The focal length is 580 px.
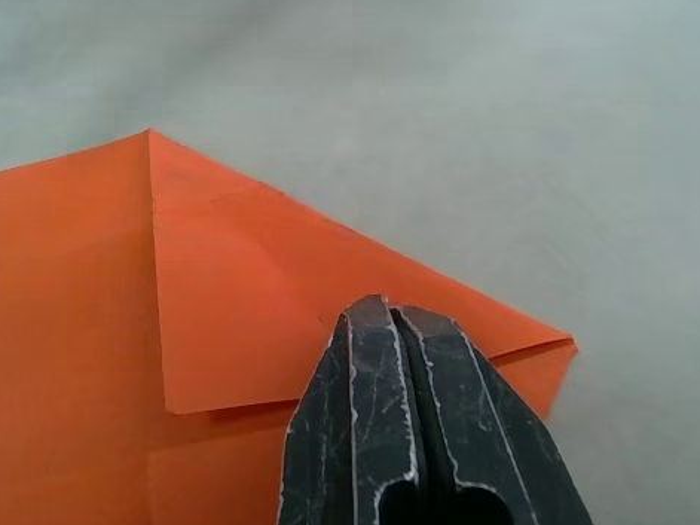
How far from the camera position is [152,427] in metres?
0.10

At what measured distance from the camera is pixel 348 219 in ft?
0.41

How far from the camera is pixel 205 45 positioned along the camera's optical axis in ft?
0.56

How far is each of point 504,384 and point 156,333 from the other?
0.225 ft

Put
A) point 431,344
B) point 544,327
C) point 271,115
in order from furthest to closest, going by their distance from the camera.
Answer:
point 271,115
point 544,327
point 431,344

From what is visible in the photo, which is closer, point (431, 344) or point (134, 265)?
point (431, 344)

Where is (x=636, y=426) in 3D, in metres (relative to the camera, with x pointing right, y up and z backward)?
(0.046, -0.026, -0.093)

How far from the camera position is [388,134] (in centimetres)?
13.7

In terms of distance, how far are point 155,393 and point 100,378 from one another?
1.2 centimetres

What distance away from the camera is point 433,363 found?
7.1 cm

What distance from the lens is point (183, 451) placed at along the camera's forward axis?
93mm

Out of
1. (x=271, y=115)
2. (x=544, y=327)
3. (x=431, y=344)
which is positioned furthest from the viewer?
(x=271, y=115)

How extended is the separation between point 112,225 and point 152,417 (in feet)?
0.17

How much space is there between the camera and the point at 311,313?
10.9 centimetres

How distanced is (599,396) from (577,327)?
0.01 metres

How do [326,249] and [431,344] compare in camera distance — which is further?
[326,249]

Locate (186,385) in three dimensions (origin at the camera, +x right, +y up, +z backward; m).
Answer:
(-0.028, -0.021, -0.098)

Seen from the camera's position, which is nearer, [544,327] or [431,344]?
[431,344]

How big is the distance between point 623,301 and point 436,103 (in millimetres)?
64

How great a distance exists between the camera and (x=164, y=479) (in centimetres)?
9.1

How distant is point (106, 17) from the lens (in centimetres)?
18.7

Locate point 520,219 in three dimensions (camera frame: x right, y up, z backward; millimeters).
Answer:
(35, 9, -118)
